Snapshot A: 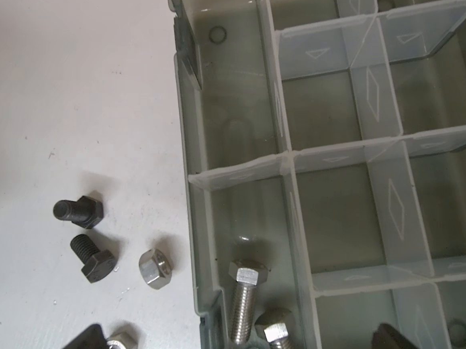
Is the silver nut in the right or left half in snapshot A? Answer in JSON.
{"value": "left"}

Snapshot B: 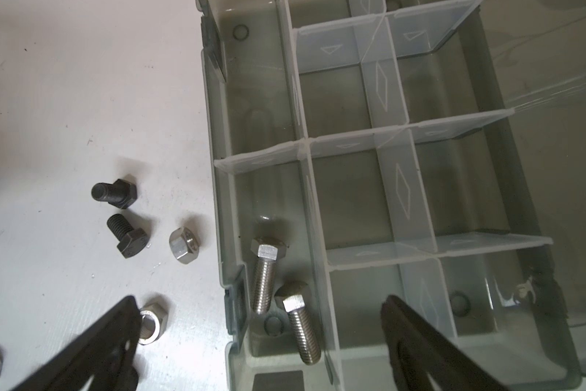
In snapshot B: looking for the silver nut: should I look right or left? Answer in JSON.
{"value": "left"}

